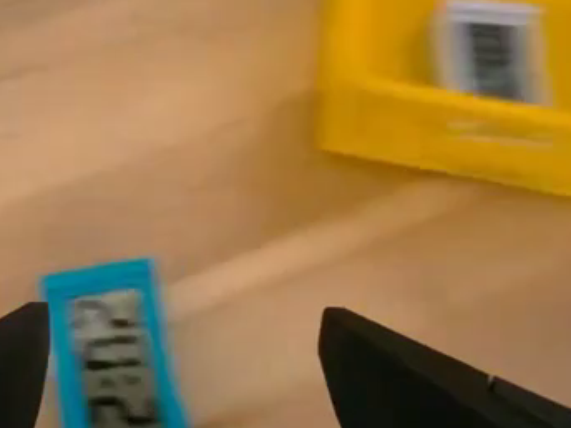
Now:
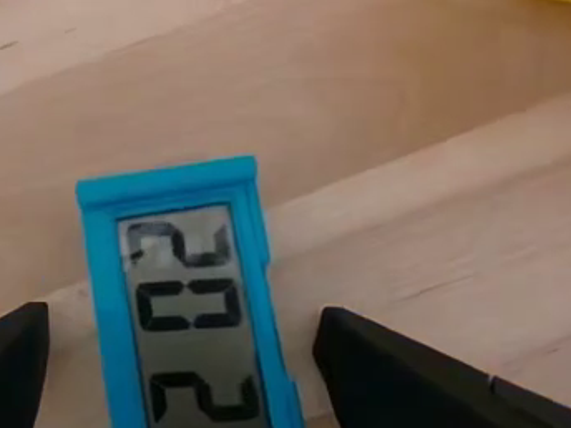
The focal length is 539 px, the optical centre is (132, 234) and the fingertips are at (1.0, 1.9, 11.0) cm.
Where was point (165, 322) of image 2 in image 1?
[99, 364]
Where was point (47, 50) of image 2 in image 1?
[16, 184]
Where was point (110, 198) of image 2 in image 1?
[63, 285]
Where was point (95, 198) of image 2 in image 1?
[54, 285]
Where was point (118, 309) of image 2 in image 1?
[66, 355]
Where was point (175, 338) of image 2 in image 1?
[106, 374]
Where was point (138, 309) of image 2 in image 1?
[82, 356]
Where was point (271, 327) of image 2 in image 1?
[160, 363]
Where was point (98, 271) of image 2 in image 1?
[58, 332]
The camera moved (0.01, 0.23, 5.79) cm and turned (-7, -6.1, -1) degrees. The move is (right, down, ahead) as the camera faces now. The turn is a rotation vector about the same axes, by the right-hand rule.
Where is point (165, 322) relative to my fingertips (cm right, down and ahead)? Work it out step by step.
Match in image 1: (99, 364)
Lens distortion: small
Without the rotation = (99, 364) rotated by (7, 6.1, 1) degrees = (155, 296)
Disparity in y = 296 - 322 = -26 px
Pixels from centre = 296 - 234 = 62 px
Depth = (focal length × move down - pixels from centre × move ahead) / disparity = (539 × 0.23 - 62 × 5.79) / (-26) = (123.97 - 358.98) / (-26) = -235.01 / (-26) = 9.0 cm
Right of the camera = (x - centre x) × depth / focal length = (165 - 132) × 9.0 / 539 = 0.6 cm
Down from the camera = (y - centre y) × depth / focal length = (322 - 234) × 9.0 / 539 = 1.5 cm
Offset = (right, down, depth) - fingertips = (0.6, 1.5, 9.0) - (1.0, 1.9, 11.0) = (-0.4, -0.4, -2.0) cm
Between the fingers? maybe
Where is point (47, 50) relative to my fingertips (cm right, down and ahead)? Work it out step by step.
Match in image 1: (16, 184)
Lens distortion: small
Without the rotation = (16, 184) rotated by (7, 6.1, 1) degrees = (75, 116)
Disparity in y = 116 - 50 = 66 px
Pixels from centre = 116 - 234 = -118 px
Depth = (focal length × move down - pixels from centre × move ahead) / disparity = (539 × 0.23 - (-118) × 5.79) / 66 = (123.97 - (-683.22)) / 66 = 807.19 / 66 = 12.2 cm
Right of the camera = (x - centre x) × depth / focal length = (47 - 132) × 12.2 / 539 = -1.9 cm
Down from the camera = (y - centre y) × depth / focal length = (50 - 234) × 12.2 / 539 = -4.2 cm
Offset = (right, down, depth) - fingertips = (-1.9, -4.2, 12.2) - (1.0, 1.9, 11.0) = (-2.9, -6.1, 1.2) cm
Between the fingers? no
